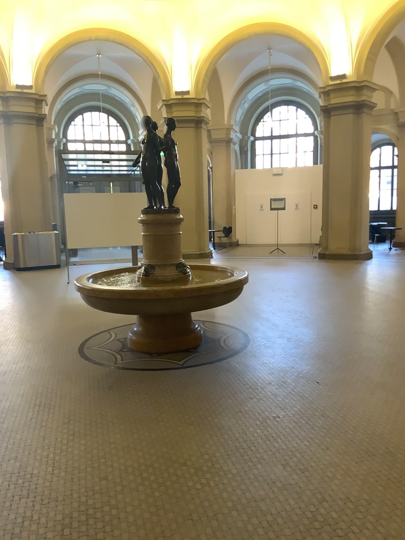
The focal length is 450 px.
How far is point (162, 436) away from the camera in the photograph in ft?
9.94

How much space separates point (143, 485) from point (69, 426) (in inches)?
36.6

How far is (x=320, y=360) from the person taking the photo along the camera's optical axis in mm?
4359

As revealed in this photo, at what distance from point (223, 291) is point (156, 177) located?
1.46 metres

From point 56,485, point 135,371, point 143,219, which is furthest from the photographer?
point 143,219

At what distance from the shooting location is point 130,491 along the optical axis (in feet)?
8.05

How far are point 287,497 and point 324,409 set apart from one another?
3.65 feet

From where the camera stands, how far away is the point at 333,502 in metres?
2.33

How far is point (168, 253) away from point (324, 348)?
1.96 m

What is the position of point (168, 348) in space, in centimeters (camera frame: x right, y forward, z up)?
(-35, 478, -90)

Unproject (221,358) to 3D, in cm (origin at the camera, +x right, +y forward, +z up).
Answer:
(20, 456, -96)

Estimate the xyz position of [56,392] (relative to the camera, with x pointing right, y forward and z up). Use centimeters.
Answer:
(-123, 379, -109)

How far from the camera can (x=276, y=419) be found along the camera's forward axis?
10.6 ft

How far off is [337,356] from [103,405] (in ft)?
7.62

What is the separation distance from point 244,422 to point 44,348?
2721 millimetres

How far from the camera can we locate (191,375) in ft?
13.6

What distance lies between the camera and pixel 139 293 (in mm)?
4426

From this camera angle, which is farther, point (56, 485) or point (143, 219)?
point (143, 219)

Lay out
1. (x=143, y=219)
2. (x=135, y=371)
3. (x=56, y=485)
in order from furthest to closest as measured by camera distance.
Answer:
(x=143, y=219) → (x=135, y=371) → (x=56, y=485)

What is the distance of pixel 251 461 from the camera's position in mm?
2703

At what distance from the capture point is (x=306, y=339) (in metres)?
4.98
